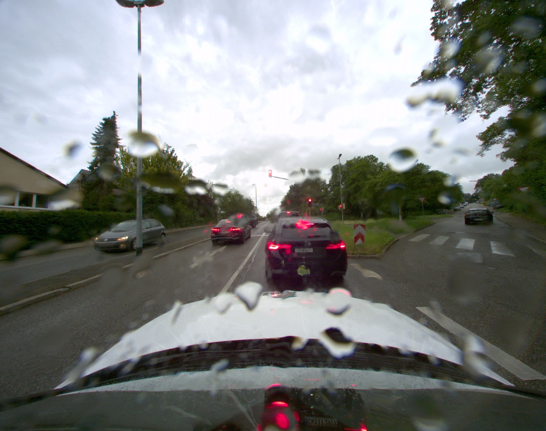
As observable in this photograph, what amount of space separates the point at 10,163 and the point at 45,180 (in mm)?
2426

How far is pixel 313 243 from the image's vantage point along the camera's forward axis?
168 inches

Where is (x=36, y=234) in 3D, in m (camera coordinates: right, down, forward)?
(-14.38, 1.20, 12.22)

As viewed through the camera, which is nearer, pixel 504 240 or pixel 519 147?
pixel 504 240

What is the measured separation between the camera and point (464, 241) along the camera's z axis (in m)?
9.73

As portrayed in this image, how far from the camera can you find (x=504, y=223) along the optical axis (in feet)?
58.9

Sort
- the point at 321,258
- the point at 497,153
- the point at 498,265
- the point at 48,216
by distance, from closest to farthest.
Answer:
the point at 321,258 < the point at 498,265 < the point at 48,216 < the point at 497,153

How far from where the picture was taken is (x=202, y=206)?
4055cm

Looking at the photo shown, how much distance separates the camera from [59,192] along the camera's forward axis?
20.7 meters

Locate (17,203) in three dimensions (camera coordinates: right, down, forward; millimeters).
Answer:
(-23007, -937, 18124)

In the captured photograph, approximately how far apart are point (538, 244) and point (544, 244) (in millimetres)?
314

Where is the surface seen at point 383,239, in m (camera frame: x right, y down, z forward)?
(4.91, 1.12, 9.37)

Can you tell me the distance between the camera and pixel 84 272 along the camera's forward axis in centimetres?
551

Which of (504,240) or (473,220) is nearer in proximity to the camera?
(504,240)

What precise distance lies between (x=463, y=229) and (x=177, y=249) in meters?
18.5

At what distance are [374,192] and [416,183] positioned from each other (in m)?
3.58

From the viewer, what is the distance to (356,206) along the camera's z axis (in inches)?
1876

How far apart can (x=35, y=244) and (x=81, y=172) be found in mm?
29171

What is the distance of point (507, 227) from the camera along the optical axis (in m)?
14.7

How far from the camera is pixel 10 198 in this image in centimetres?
2171

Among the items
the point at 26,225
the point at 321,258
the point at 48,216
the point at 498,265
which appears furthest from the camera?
the point at 48,216

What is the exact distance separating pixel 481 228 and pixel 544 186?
12.7 feet

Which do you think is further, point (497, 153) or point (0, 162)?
point (497, 153)
